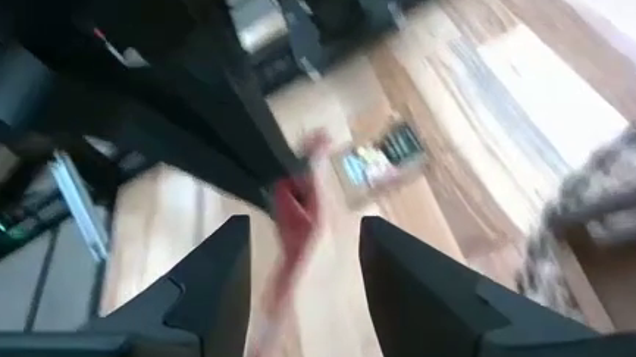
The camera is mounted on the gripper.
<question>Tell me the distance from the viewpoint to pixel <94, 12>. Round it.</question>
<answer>Around 10 centimetres.</answer>
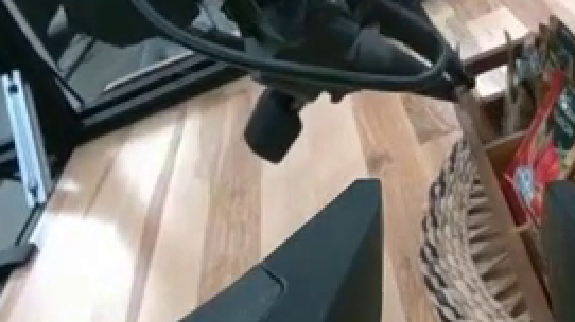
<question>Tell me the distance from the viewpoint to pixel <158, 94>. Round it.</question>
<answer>Around 82 centimetres.</answer>
